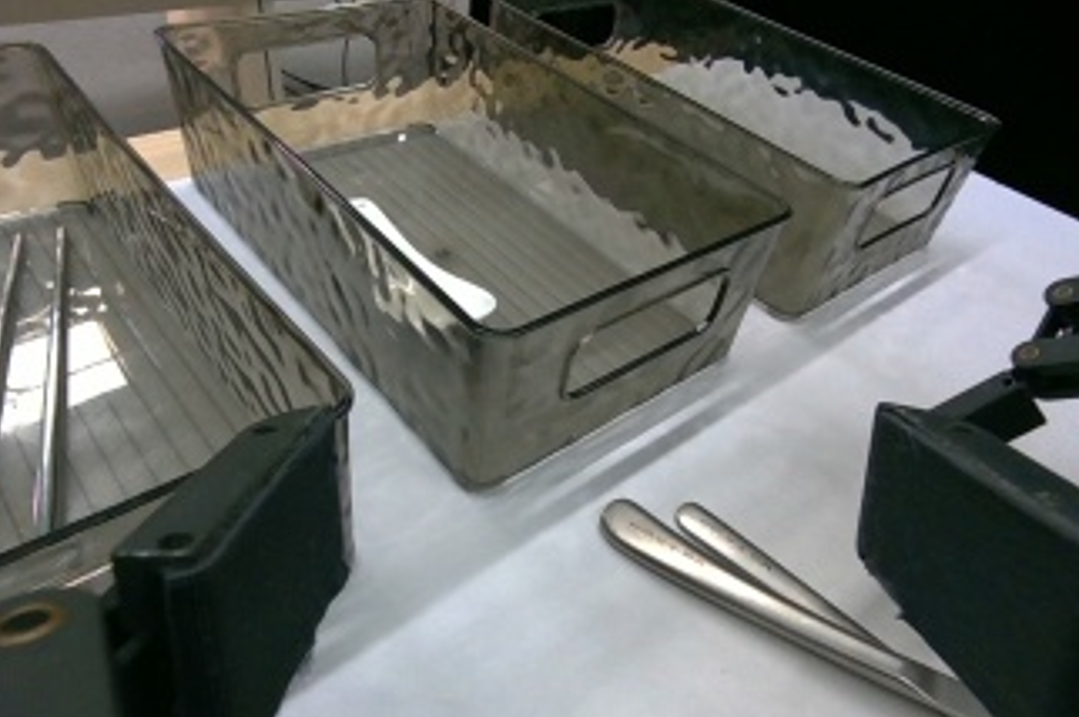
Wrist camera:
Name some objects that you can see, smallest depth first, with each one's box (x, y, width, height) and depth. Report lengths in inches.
- metal chopstick: [34, 224, 36, 312]; 9.3 in
- white plastic spoon: [352, 198, 144, 124]; 12.2 in
- gray transparent plastic bin: [157, 0, 630, 489]; 14.4 in

